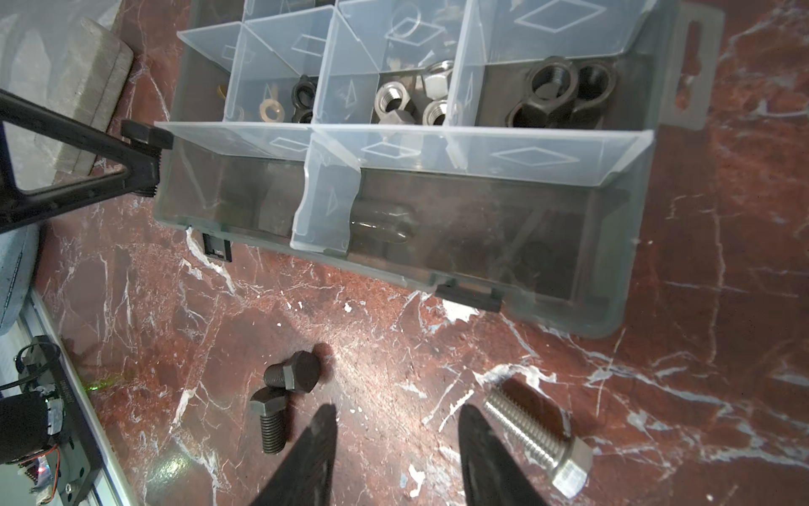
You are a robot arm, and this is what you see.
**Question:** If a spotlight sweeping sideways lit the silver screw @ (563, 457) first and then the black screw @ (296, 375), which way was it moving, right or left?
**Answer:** left

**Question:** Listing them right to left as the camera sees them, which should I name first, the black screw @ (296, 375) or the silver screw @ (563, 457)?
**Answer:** the silver screw

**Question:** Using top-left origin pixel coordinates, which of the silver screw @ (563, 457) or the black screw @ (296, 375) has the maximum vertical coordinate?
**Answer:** the silver screw

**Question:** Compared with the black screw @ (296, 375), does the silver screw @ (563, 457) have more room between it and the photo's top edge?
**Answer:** yes

